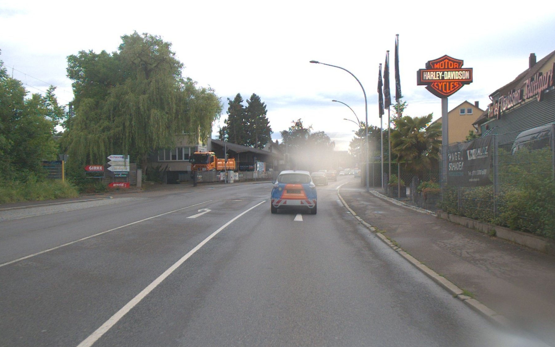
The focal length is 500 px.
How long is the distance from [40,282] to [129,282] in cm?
113

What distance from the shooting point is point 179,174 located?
6401 cm

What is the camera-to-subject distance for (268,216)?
1645cm

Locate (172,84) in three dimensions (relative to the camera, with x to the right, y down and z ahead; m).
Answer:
(-9.71, -7.88, 46.16)

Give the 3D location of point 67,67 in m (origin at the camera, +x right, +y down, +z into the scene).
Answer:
(-20.82, -10.02, 49.55)

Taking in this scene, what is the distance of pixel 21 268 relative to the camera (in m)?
7.40

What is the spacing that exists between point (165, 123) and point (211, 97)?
7.26 meters

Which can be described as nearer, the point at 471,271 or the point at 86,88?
the point at 471,271

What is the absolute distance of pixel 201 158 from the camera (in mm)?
57378

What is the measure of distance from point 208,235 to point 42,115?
841 inches

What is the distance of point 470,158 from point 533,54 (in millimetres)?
43917

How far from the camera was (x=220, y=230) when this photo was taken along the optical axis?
12.6 m

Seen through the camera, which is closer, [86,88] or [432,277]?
[432,277]

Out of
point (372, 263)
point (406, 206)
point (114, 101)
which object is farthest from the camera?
point (114, 101)

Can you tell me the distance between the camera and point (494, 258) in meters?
8.12

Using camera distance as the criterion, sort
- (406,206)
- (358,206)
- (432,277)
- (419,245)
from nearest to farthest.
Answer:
1. (432,277)
2. (419,245)
3. (406,206)
4. (358,206)

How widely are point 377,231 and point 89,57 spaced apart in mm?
48579

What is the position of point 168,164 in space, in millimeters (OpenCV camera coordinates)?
(-13893, -1133, 63984)

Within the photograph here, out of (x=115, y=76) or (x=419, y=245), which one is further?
(x=115, y=76)

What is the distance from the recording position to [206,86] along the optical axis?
161ft

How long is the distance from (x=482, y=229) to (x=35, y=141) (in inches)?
1046

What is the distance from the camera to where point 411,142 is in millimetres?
23878

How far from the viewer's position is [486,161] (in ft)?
37.7
